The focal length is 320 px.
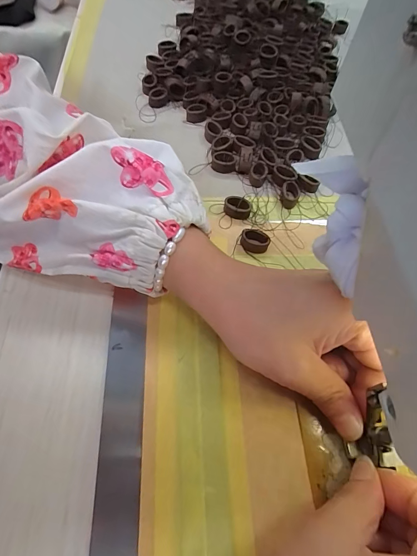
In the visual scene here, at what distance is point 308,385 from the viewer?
0.158m

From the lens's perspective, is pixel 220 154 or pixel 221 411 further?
pixel 220 154

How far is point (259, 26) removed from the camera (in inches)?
14.60

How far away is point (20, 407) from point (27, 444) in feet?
0.065

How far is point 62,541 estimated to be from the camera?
14.9 cm

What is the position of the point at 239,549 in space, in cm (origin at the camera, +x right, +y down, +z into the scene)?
(1.4, 12.4, 14.4)

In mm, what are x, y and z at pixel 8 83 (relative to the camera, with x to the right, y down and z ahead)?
(-116, -112, 182)

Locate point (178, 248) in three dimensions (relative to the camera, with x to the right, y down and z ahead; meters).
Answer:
(-0.016, -0.016, 0.164)

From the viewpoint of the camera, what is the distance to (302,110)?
0.961 ft

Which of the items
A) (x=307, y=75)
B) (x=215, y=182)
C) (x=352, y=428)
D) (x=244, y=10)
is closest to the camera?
(x=352, y=428)

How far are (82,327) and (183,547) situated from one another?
0.125m

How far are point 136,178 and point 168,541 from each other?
6.99 inches

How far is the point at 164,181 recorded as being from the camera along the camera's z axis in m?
0.166

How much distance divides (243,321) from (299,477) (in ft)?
0.281

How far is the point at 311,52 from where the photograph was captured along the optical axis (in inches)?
14.14

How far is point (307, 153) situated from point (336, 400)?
207 millimetres

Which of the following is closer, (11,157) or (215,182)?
(11,157)

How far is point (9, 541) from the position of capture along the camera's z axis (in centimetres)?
14.6

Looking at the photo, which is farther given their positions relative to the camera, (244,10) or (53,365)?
(244,10)

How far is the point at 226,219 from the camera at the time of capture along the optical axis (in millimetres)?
241

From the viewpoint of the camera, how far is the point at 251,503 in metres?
0.154

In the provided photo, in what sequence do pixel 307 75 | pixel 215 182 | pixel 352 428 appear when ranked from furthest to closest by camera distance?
1. pixel 307 75
2. pixel 215 182
3. pixel 352 428

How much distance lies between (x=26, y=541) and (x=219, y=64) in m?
0.384
